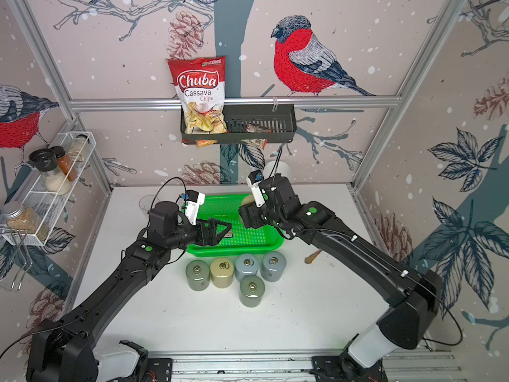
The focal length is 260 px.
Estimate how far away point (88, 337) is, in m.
0.415
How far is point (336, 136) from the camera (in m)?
1.117
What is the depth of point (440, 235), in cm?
80.5
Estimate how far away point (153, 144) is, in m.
1.118
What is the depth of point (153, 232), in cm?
60.5
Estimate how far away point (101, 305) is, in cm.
45.7
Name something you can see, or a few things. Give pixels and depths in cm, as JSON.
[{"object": "dark green tea canister", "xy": [197, 271], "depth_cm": 84.8}, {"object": "Chuba cassava chips bag", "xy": [205, 113], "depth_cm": 87.5}, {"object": "pale spice jar", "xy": [77, 149], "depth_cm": 85.1}, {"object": "snack packet in basket", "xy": [250, 128], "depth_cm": 92.5}, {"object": "white wire spice rack", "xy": [76, 148], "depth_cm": 85.4}]
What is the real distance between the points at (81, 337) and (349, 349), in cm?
60.3
